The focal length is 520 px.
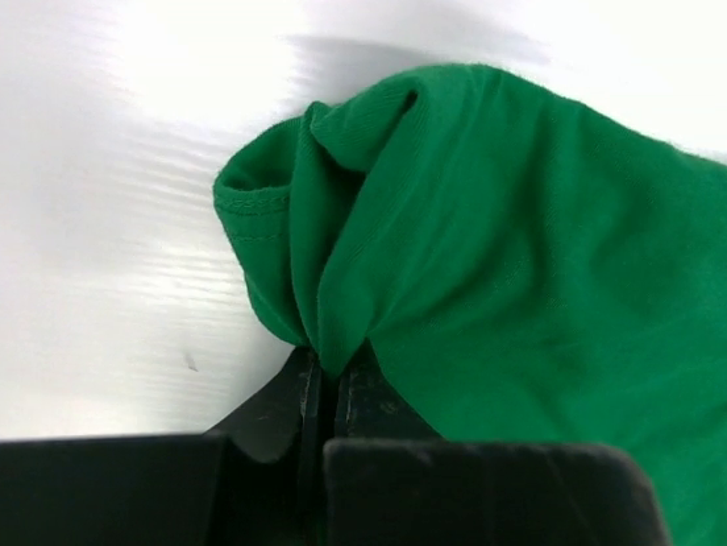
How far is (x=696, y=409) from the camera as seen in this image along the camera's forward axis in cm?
18.0

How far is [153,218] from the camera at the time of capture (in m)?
0.160

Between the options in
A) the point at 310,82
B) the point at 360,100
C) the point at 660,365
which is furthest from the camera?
the point at 660,365

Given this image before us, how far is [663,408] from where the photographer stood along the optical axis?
0.580ft

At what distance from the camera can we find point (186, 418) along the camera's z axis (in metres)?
0.190

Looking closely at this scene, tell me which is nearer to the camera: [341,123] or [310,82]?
[341,123]

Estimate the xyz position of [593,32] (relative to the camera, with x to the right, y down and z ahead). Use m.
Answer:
(0.063, -0.066, 0.142)

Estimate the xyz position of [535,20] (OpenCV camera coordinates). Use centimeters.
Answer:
(4.7, -6.9, 14.1)

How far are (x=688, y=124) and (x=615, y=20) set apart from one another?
3.8 cm

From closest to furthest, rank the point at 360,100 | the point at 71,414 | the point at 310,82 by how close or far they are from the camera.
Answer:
the point at 360,100, the point at 310,82, the point at 71,414

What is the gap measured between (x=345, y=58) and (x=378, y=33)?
11 millimetres

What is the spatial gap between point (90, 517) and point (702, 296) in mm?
174

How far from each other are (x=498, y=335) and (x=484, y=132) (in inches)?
2.41

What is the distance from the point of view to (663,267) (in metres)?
0.152

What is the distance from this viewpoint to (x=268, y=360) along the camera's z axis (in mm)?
181

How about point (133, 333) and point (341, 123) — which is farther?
point (133, 333)

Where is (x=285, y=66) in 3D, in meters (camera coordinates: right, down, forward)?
(-0.022, -0.057, 0.144)

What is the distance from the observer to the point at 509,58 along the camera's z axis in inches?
5.69

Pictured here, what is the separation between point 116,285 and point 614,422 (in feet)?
0.573

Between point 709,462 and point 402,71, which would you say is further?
point 709,462

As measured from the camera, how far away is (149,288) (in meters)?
0.170

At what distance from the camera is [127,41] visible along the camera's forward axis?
0.463ft
